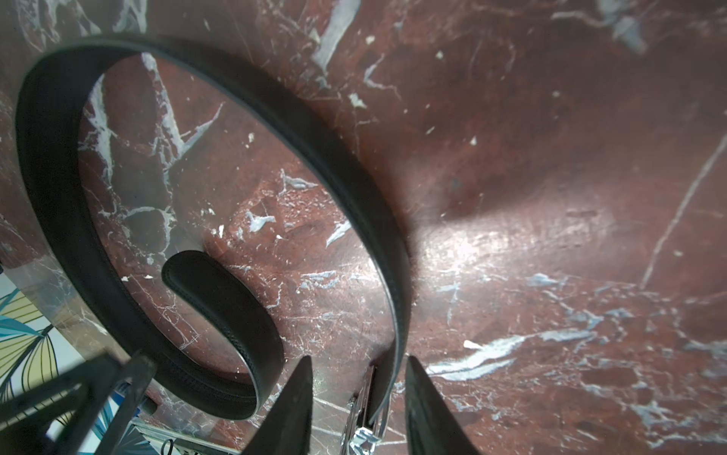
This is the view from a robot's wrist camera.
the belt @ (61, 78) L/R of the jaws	Left.
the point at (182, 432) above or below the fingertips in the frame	Below.
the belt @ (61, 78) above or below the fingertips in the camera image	Above.
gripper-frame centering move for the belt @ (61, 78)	Left: 18 cm, then up: 9 cm.
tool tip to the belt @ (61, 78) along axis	11 cm.
